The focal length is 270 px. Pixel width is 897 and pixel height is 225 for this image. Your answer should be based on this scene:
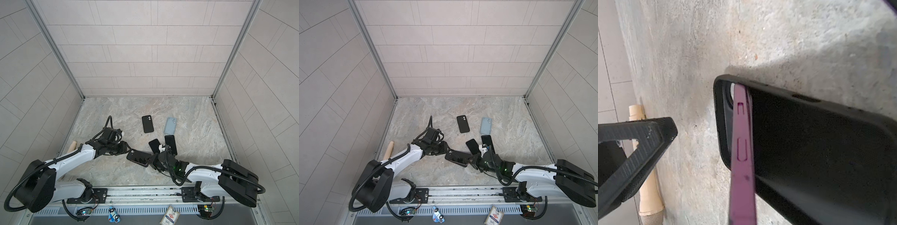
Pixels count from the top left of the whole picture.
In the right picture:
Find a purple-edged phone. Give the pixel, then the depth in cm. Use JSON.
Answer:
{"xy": [741, 180], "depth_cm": 9.2}

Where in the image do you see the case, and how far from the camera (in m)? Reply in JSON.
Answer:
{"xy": [822, 177], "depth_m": 0.143}

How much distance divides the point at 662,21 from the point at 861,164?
307mm

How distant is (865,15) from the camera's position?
11.3 centimetres

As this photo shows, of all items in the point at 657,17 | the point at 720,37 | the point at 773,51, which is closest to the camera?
the point at 773,51

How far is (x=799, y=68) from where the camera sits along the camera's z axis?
150mm

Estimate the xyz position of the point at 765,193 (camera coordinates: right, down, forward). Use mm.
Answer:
(12, 54, 190)

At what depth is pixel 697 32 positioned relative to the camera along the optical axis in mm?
258

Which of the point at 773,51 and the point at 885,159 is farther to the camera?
the point at 773,51

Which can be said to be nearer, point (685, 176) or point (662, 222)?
point (685, 176)

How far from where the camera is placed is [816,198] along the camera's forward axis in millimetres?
149

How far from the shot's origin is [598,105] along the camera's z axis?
0.632m

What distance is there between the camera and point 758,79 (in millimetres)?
186

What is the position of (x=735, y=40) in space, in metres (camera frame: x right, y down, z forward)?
(-0.010, -0.048, 0.202)

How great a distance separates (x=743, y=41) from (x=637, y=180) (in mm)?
116

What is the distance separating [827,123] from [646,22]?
369 mm

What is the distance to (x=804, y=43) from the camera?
144 mm

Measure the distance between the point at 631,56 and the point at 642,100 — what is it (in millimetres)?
96

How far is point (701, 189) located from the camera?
12.67 inches
